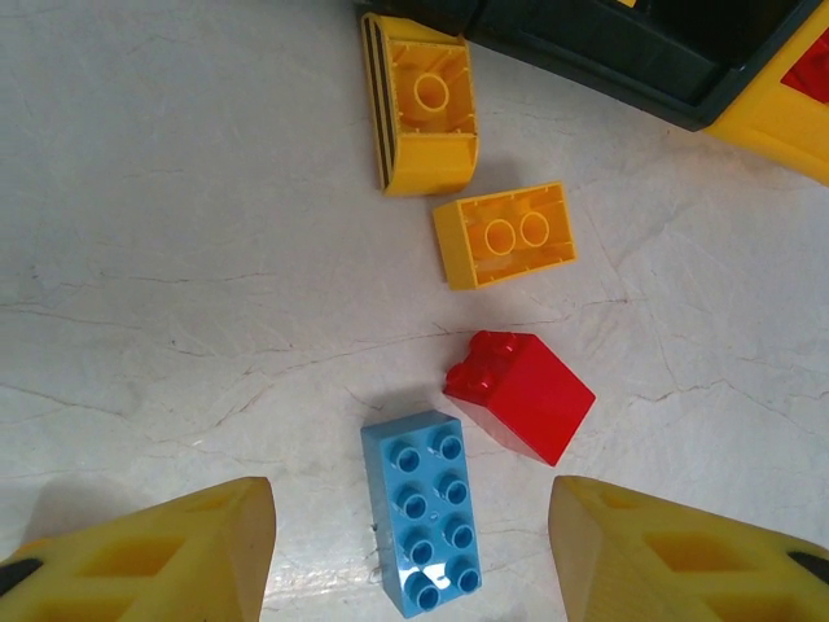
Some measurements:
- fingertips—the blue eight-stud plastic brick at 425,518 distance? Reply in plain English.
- 0.089m.
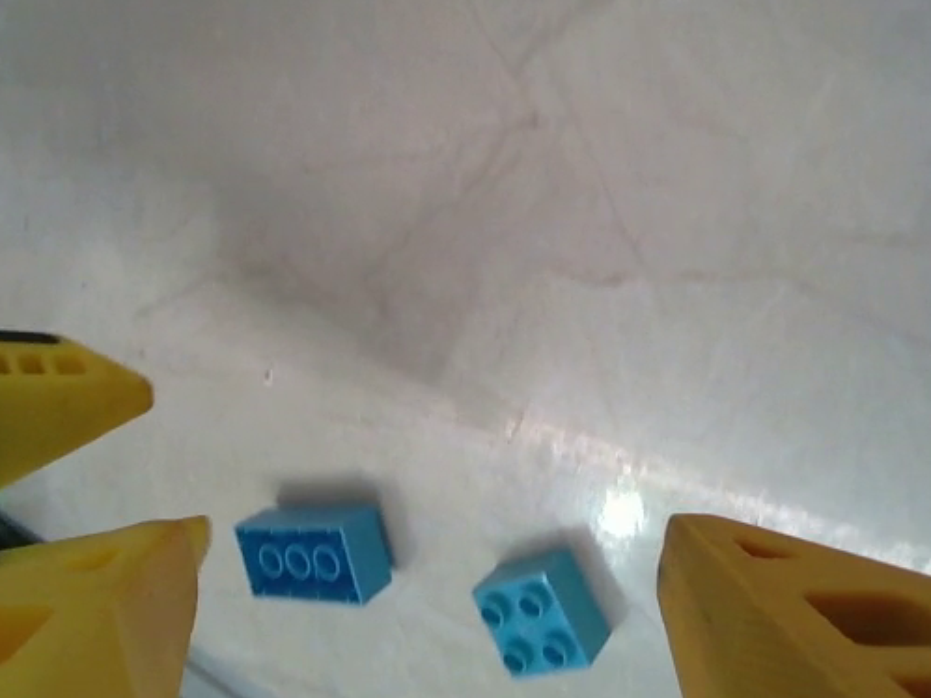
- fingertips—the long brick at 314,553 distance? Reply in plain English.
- 0.207m.
